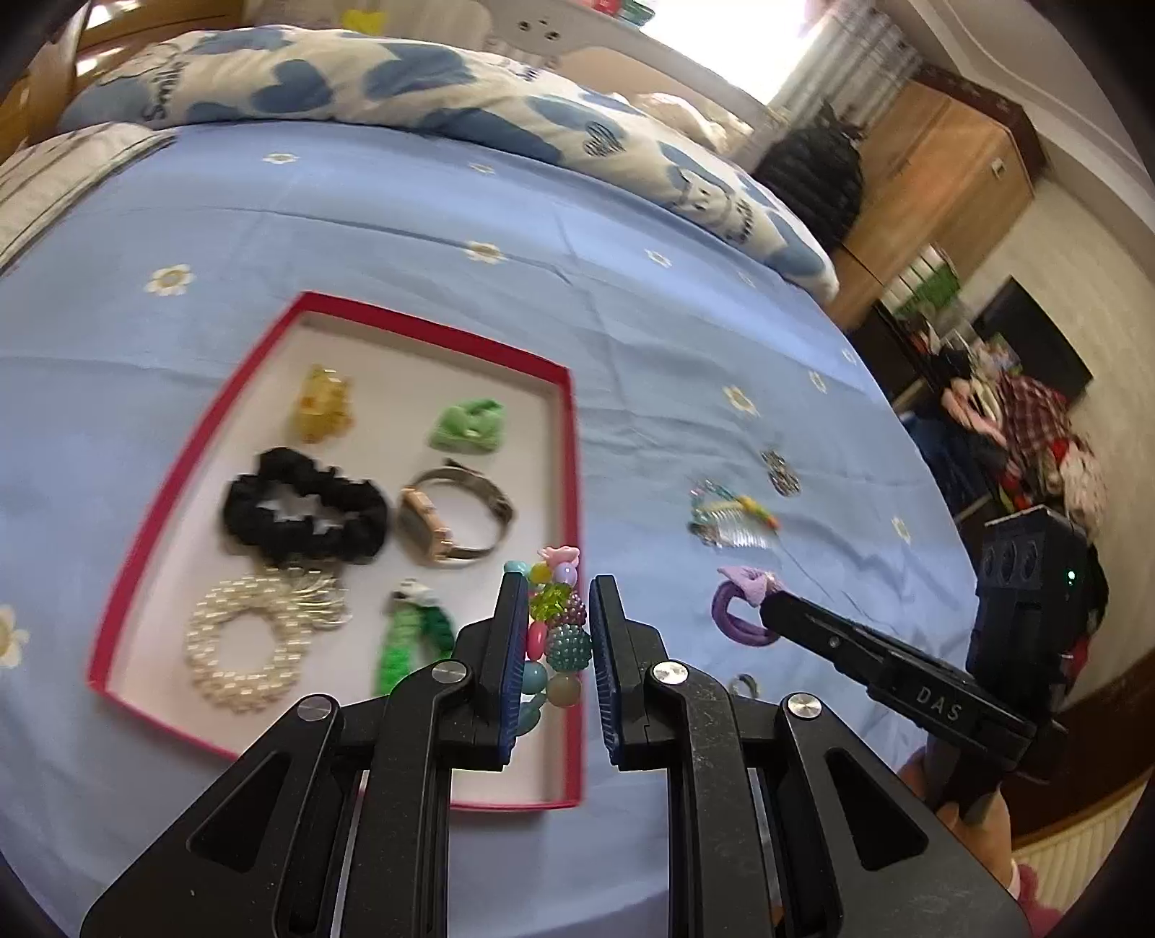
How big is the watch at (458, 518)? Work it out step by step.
True size ≈ 5.9 cm
Opposite edges: (421, 474), (487, 553)
Size in pixels = sqrt((487 - 421)^2 + (553 - 474)^2) = 103 px
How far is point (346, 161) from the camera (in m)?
0.450
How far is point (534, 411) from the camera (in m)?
0.321
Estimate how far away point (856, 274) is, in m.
1.721
